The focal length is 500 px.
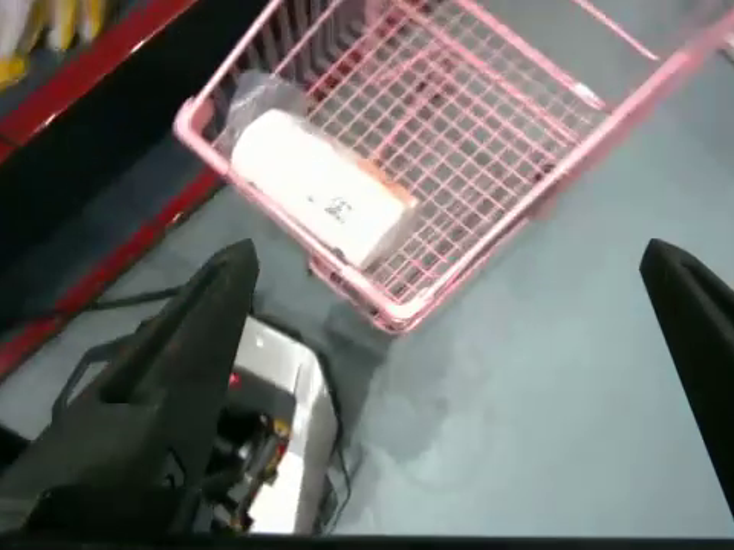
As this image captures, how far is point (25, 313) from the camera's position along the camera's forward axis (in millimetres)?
1149

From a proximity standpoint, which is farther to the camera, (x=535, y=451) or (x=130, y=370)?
(x=535, y=451)

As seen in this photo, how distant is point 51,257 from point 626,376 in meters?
1.31

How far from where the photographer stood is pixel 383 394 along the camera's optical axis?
1142 mm

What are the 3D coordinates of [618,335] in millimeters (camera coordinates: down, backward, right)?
(141, -1110, 579)

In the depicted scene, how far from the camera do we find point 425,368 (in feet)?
3.74

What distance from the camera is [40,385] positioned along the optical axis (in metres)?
1.22

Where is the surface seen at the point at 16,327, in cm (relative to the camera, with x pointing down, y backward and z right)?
(11.6, -115.5, -76.6)

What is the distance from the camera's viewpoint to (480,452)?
1116mm

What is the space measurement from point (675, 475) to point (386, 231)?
103.8 centimetres

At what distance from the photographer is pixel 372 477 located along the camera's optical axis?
1.13 m

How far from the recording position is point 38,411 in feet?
3.99

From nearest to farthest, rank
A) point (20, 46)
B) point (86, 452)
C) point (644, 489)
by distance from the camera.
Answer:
point (86, 452) < point (20, 46) < point (644, 489)

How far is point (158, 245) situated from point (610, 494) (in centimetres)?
118.3

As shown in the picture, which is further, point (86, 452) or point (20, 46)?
point (20, 46)

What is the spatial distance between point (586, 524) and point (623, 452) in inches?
7.13

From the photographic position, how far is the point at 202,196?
1195mm

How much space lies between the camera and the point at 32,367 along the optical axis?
4.009ft

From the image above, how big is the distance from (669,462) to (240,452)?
0.94m

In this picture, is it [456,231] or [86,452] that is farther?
[456,231]

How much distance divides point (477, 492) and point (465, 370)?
0.902ft

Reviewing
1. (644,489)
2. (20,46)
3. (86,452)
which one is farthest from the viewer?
(644,489)

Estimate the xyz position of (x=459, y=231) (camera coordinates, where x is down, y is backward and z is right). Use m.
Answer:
(-0.103, -1.203, 0.224)
